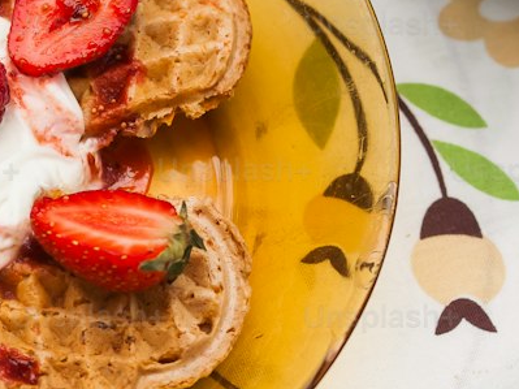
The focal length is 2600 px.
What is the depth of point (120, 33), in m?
0.602
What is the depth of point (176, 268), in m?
0.574
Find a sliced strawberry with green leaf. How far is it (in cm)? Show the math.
Position in the image: (116, 237)
Endpoints: (30, 223), (198, 249)
Apparent size = √((198 - 30)² + (249 - 223)²) = 170 px
Real size ≈ 3.8 cm
Distance = focal length × real size / apparent size = 2600 × 3.8 / 170 = 58.1 cm
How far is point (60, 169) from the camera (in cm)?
59.6
